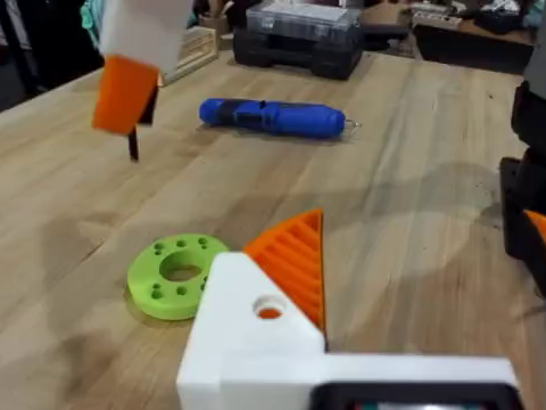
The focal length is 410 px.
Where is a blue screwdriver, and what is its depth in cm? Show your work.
Position in the image: (314, 121)
Edges: (200, 107), (345, 125)
Size in the image = √((345 - 200)² + (125 - 107)²) = 146 px
True size ≈ 20.6 cm
Distance from the camera = focal length · true size / size in the image = 410 · 20.6 / 146 = 57.8 cm
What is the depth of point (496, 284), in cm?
39.3
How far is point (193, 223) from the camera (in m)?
0.432
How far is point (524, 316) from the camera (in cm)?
36.5
